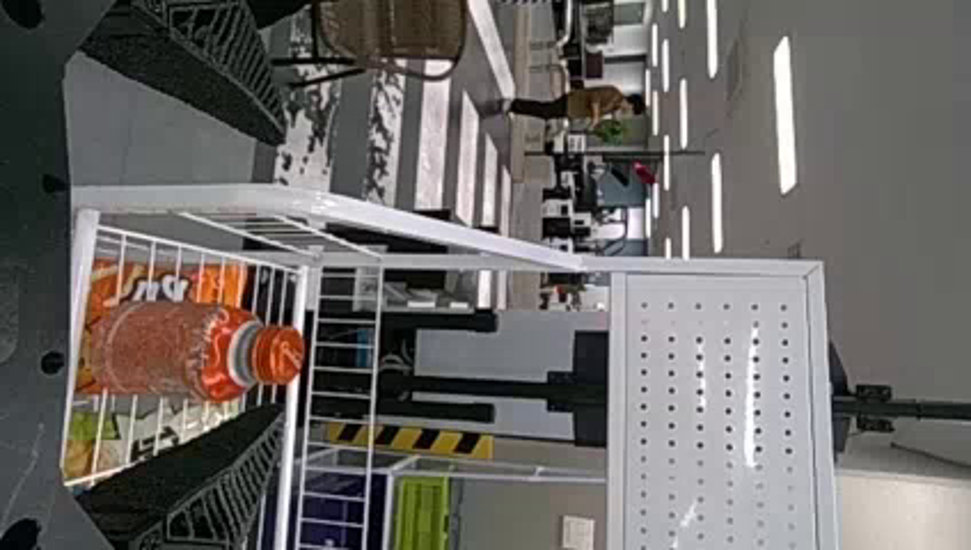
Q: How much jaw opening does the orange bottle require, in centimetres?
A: That'd be about 5.6 centimeters.
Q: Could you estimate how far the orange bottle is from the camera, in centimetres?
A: It's 30.6 centimeters away.
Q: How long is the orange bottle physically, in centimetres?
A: Best guess, 13.4 centimeters.
